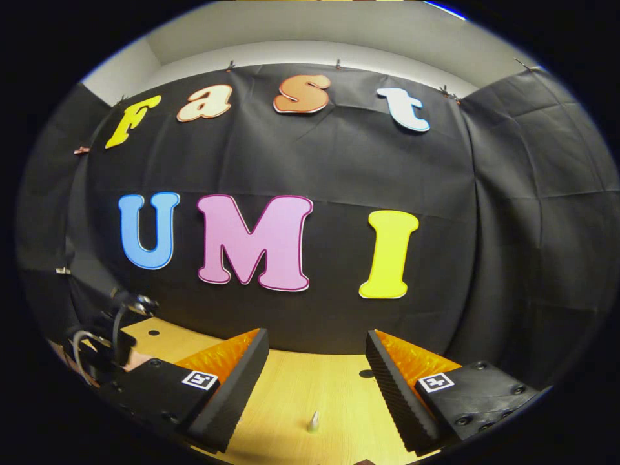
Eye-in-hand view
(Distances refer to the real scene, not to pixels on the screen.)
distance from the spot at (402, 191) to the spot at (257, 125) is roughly 58.0 cm
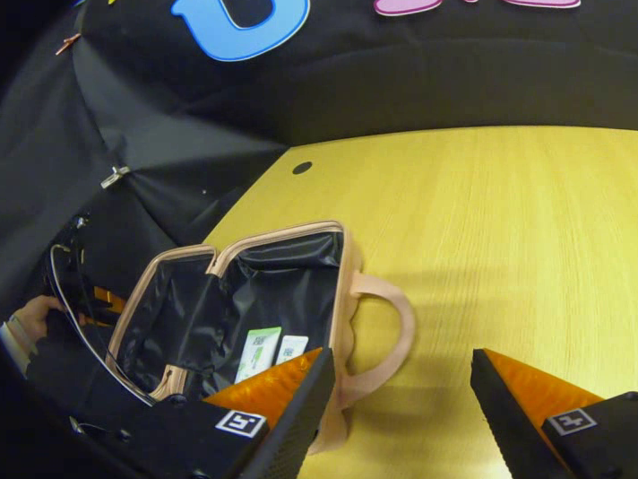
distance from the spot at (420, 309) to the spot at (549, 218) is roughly 24.7 cm
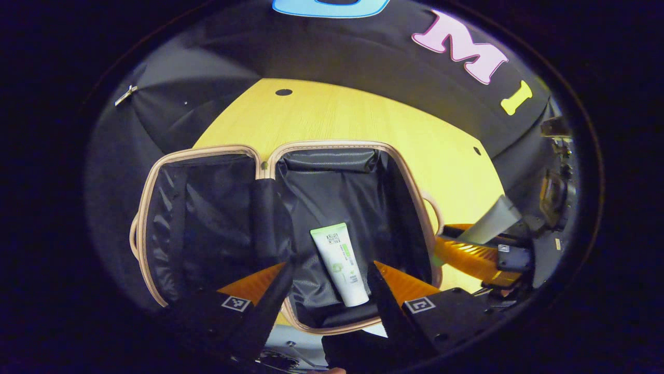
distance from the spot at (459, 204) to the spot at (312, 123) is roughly 47.9 cm
